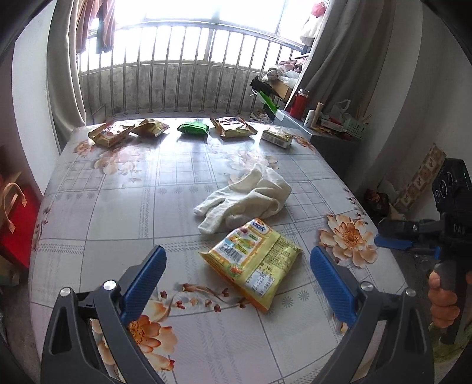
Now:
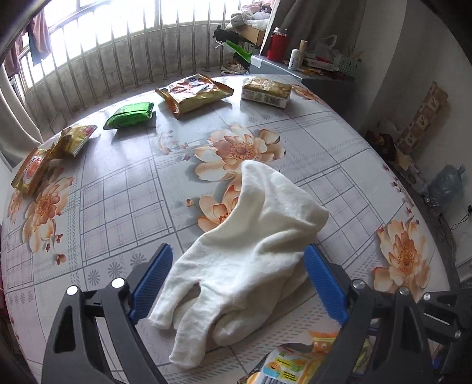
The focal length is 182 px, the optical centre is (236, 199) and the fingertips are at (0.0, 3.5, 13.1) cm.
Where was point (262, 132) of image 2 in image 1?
[268, 157]
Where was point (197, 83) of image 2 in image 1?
[237, 122]
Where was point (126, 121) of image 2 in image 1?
[193, 130]
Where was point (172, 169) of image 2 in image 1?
[217, 160]
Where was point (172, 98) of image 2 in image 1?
[221, 127]
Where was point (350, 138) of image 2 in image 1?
[324, 170]
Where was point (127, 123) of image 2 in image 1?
[193, 132]
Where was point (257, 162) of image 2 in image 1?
[261, 164]
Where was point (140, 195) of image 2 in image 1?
[199, 165]
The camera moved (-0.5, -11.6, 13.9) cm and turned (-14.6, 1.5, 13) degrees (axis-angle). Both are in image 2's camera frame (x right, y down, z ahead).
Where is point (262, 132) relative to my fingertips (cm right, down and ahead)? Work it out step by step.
Match in image 1: (268, 157)
Lens distortion: small
With the camera's turn undone = (268, 157) rotated by (14.6, -1.5, -13) degrees = (249, 98)
Parallax in y = 98 − 132 = -34 px
Pixels from centre = 98 − 199 = -101 px
Depth = (focal length × move down − pixels from centre × move ahead) / parallax = (182 × (-11.6) − (-101) × 13.9) / (-34) = (-2111.2 − (-1403.9)) / (-34) = -707.3 / (-34) = 20.8 cm
Right of the camera ≈ 3.2 cm
Down from the camera ≈ -8.1 cm
Offset = (right, down, depth) − fingertips = (3.2, -8.1, 20.8) − (0.0, 3.5, 13.1) = (3.2, -11.6, 7.7) cm
Between the fingers? no
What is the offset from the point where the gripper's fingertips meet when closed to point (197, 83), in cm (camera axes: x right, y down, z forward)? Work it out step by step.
Match in image 1: (237, 122)
Lens distortion: too large to triangulate
Depth ≈ 24.0 cm
Right of the camera ≈ -6.1 cm
Down from the camera ≈ -18.1 cm
Offset = (right, down, depth) − fingertips = (-6.1, -18.1, 24.0) − (0.0, 3.5, 13.1) = (-6.1, -21.6, 10.9) cm
Between the fingers? no
